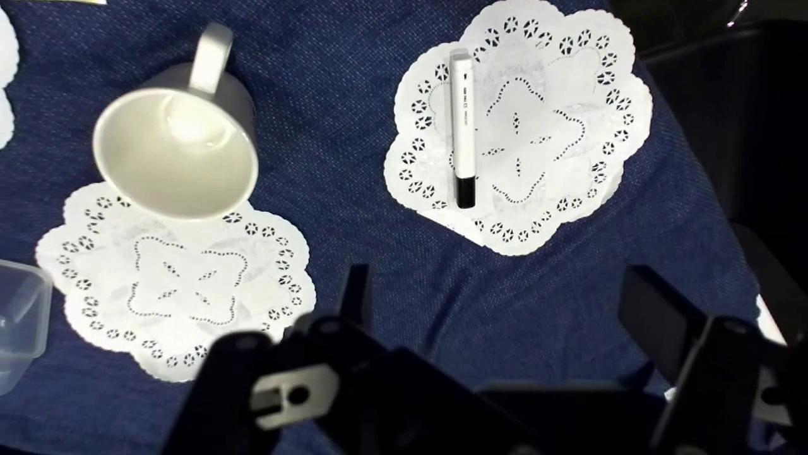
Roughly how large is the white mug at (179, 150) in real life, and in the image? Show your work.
True size ≈ 11.0 cm
Opposite edges: (124, 195), (249, 95)
Apparent size = √((249 − 124)² + (195 − 95)²) = 160 px
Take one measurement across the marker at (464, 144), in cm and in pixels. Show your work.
True size ≈ 15.4 cm
Opposite edges: (460, 50), (467, 208)
Apparent size = √((467 − 460)² + (208 − 50)²) = 158 px
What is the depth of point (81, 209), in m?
0.407
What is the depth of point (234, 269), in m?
0.464
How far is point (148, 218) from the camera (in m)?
0.419
